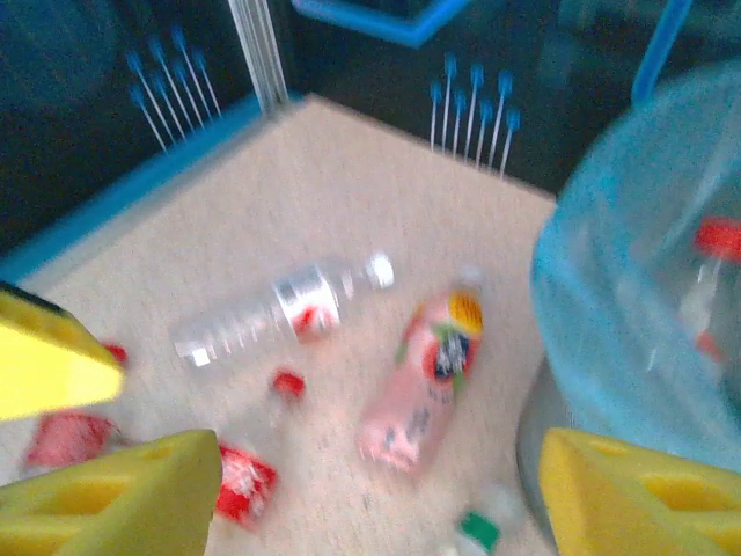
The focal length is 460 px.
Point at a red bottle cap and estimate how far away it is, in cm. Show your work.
Pixel: (719, 234)
Endpoints: (717, 218), (717, 256)
Apparent span = 256 - 218 = 38 px
True span ≈ 2.4 cm
Depth = focal length · true span / apparent span = 460 · 2.4 / 38 = 29.1 cm
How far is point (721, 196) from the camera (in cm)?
27.2
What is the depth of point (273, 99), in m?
0.785
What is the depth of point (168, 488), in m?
0.071
